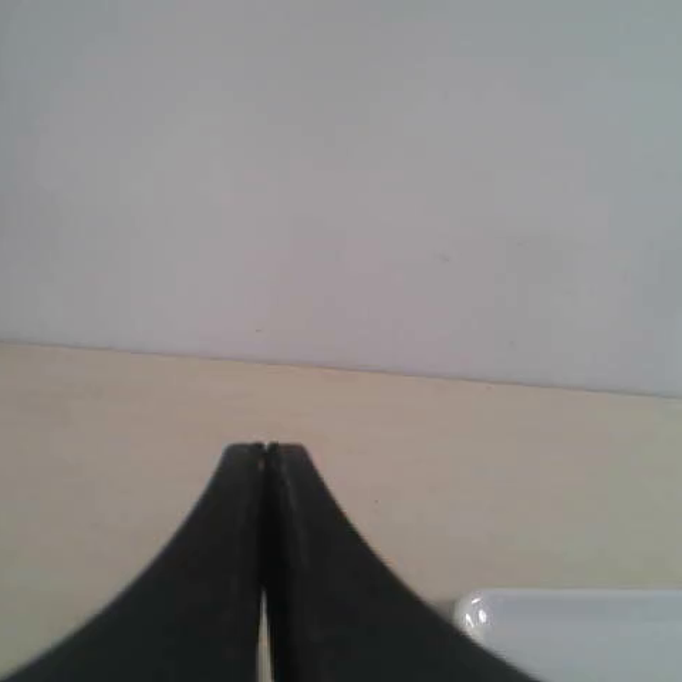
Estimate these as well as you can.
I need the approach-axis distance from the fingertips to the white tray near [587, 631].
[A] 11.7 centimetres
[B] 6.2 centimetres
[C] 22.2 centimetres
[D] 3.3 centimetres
[C] 22.2 centimetres

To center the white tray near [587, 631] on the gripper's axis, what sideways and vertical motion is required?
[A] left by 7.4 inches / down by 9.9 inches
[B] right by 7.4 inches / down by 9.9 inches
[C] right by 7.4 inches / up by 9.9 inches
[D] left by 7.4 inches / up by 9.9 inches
[B] right by 7.4 inches / down by 9.9 inches

